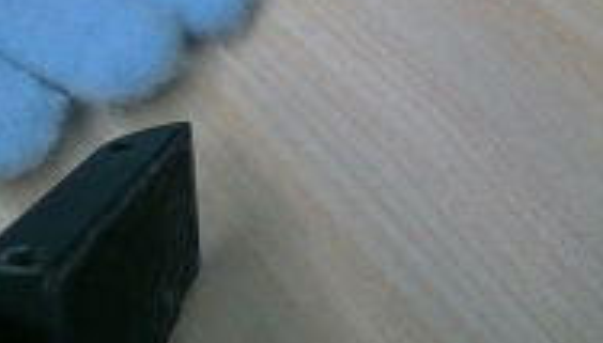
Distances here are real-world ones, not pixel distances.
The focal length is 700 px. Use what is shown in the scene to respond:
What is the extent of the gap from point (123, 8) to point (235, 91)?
0.023 metres

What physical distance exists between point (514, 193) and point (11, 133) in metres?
0.076

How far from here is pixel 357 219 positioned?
0.349ft

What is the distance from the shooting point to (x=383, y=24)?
4.76 inches

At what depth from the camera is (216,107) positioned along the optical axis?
118 millimetres

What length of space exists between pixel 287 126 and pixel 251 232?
0.018m

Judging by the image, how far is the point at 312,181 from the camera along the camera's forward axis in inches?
4.33

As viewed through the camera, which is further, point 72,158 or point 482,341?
point 72,158

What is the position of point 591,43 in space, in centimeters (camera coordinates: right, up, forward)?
(5.1, 2.2, 11.5)

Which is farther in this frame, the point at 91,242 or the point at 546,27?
the point at 546,27

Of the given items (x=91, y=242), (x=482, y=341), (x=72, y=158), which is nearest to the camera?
(x=91, y=242)

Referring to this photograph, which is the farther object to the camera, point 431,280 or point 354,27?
point 354,27

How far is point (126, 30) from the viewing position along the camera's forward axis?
115 mm

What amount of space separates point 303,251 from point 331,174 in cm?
1.3

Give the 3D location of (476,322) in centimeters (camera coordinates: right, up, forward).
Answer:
(2.5, -2.1, 9.8)

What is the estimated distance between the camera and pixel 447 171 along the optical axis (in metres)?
0.108

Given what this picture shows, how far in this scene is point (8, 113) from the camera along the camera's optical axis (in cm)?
11.0

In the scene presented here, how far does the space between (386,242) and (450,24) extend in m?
0.042

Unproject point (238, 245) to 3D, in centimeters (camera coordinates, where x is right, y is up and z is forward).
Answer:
(-0.9, -1.1, 10.7)

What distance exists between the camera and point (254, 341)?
101 millimetres

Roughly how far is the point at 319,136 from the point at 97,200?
0.048 meters

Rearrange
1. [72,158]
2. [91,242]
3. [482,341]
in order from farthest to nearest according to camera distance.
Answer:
[72,158] > [482,341] > [91,242]

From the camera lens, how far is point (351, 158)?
111 millimetres
